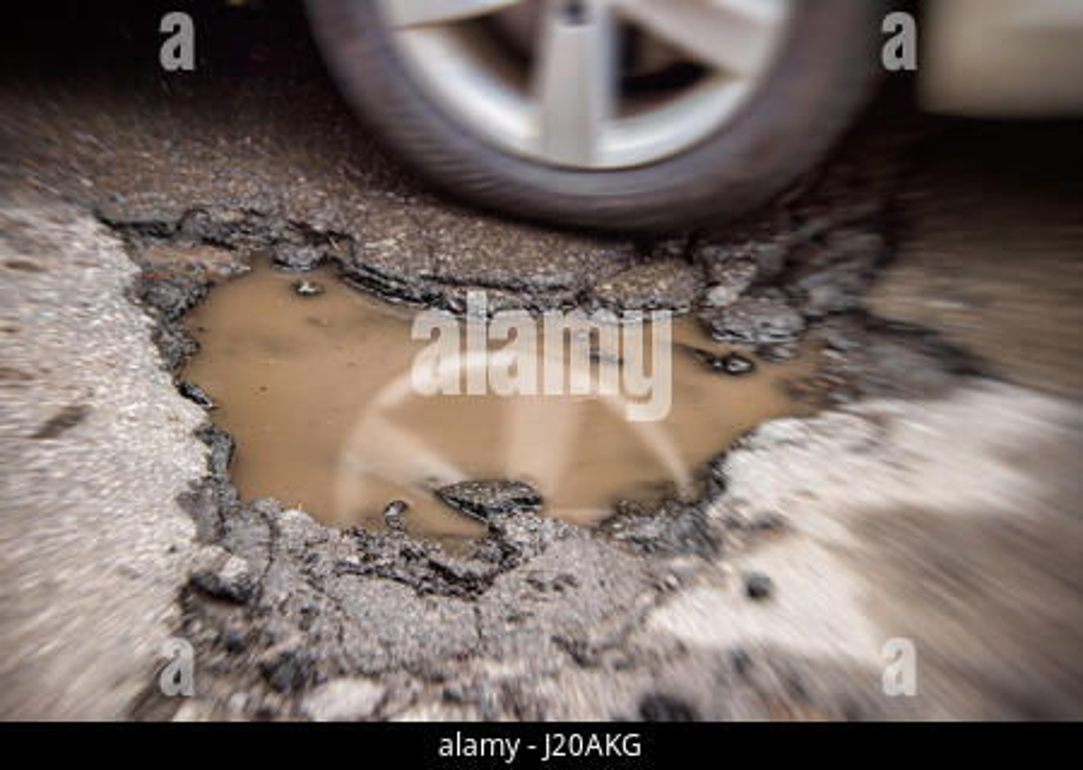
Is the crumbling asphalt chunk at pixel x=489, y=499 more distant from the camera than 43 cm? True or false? true
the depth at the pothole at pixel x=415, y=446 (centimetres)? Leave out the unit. 102.7
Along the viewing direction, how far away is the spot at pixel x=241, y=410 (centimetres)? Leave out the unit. 104.4
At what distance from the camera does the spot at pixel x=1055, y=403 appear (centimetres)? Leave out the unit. 100.6
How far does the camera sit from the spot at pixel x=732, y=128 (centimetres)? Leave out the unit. 116.5
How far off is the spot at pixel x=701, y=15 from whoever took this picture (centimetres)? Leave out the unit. 112.7
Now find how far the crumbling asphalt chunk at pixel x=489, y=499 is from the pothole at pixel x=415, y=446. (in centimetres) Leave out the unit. 9.5
